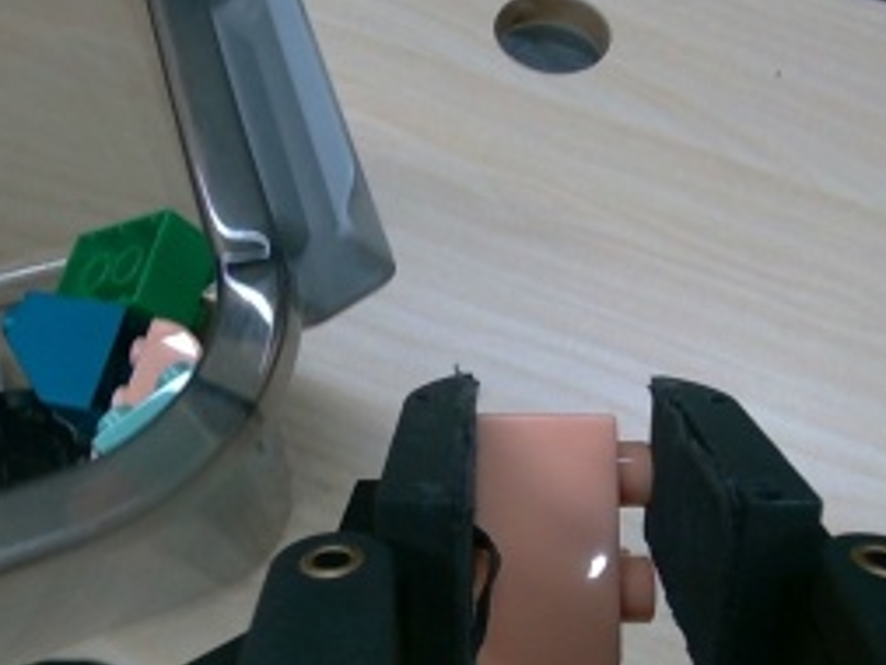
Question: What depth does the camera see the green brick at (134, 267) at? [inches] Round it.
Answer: 9 inches

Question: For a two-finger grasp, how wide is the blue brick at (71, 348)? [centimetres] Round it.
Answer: 3 centimetres

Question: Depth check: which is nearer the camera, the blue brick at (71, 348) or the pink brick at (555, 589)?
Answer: the pink brick

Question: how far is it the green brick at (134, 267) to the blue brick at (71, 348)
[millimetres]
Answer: 30 millimetres

